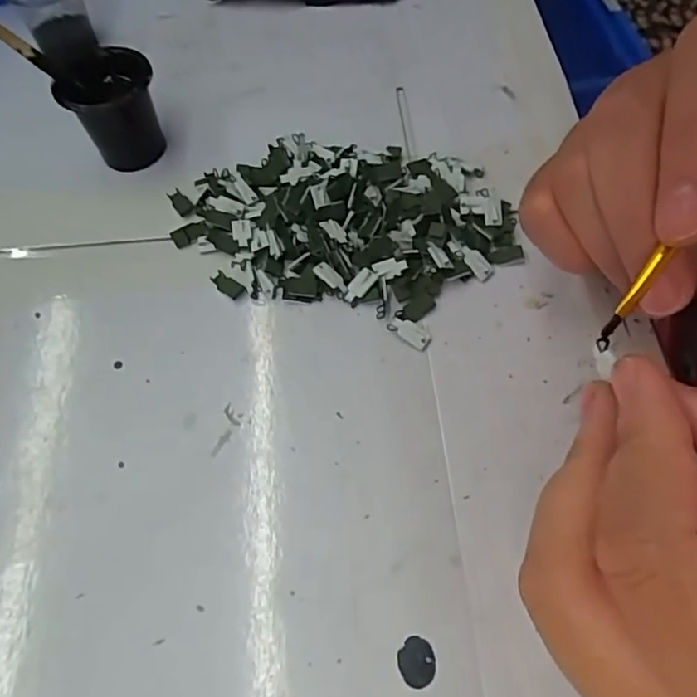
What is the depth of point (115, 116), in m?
0.219
